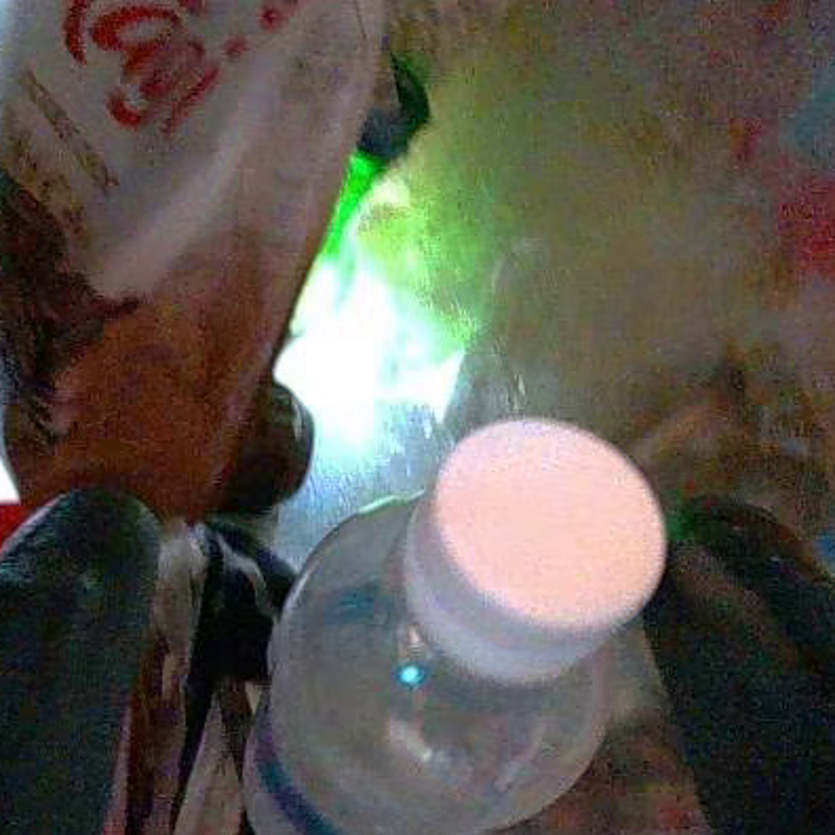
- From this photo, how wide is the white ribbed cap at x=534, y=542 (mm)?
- Around 23 millimeters, I'd say.
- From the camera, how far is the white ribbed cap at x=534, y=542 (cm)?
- 8.7 centimeters.
